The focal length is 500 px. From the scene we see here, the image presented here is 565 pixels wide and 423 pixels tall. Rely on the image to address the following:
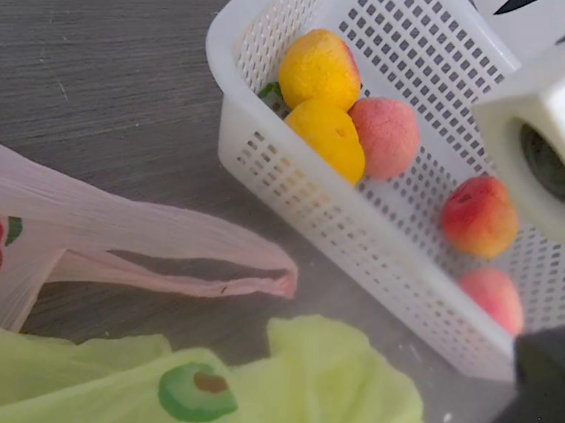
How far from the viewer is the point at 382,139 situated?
386 millimetres

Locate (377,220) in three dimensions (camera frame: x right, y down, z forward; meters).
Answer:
(0.055, 0.006, 0.278)

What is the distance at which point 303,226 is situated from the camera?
1.152ft

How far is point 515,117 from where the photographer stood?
84 millimetres

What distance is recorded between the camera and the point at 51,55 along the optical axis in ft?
1.151

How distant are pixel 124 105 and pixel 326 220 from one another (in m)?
0.156

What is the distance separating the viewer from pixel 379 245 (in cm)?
28.6

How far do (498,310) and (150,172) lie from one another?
0.276 meters

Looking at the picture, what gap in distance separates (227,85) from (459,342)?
234 mm

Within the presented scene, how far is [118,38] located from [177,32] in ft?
0.155

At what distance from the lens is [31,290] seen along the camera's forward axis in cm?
26.0

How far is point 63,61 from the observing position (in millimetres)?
353

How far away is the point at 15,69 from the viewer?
336 mm

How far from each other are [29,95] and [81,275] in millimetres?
117

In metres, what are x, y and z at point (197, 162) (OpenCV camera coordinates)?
(-0.057, -0.030, 0.368)

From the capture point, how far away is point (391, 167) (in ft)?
1.302

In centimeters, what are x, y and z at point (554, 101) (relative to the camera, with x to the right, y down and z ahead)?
(4.0, -1.5, 7.0)
